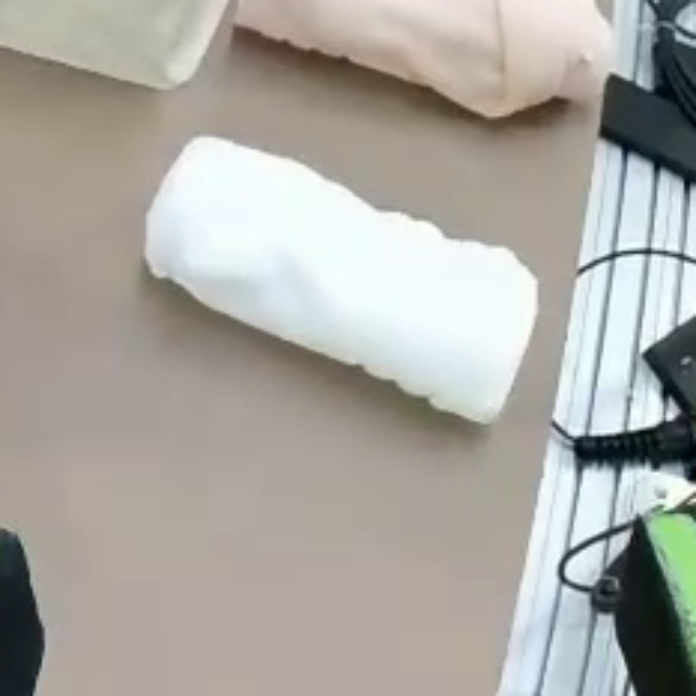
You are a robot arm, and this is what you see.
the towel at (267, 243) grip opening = 8.0cm
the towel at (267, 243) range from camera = 54.8cm
